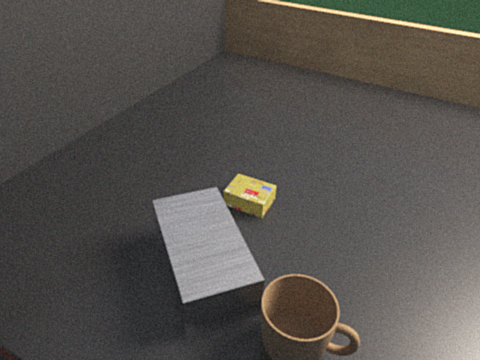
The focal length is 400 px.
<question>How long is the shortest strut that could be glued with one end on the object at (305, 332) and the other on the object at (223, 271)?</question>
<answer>0.9 centimeters</answer>
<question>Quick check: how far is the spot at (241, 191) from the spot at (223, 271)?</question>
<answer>19.9 centimeters</answer>
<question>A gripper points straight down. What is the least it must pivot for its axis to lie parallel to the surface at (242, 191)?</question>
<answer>88°</answer>
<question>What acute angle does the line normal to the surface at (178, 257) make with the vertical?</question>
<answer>0°</answer>
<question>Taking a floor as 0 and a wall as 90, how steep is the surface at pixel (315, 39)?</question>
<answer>90°</answer>
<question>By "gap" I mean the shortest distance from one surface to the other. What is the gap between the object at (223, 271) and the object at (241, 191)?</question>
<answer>4.0 centimeters</answer>
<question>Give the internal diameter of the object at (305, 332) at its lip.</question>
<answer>7.8 centimeters</answer>
